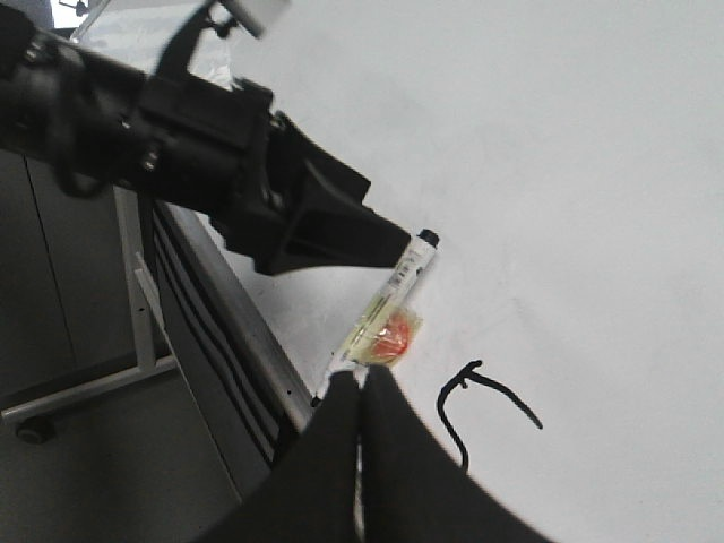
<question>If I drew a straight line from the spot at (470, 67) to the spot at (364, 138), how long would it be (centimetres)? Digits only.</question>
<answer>9.4</answer>
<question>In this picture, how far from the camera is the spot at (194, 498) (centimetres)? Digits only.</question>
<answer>115.4</answer>
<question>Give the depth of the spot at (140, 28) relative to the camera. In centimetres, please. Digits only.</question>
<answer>70.7</answer>
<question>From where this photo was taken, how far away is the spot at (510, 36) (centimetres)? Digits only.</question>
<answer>40.1</answer>
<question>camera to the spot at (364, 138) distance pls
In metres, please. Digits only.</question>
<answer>0.435</answer>
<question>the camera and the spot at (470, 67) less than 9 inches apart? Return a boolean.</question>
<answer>false</answer>
